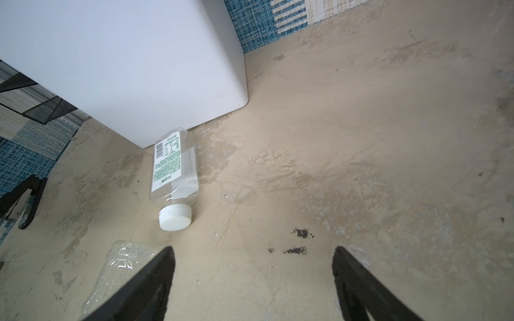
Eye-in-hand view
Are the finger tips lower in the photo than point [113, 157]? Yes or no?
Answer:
Yes.
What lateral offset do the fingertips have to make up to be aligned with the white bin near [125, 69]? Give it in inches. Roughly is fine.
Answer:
left by 7
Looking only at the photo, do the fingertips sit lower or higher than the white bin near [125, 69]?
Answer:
Lower.
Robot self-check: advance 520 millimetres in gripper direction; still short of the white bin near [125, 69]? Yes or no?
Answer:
No.
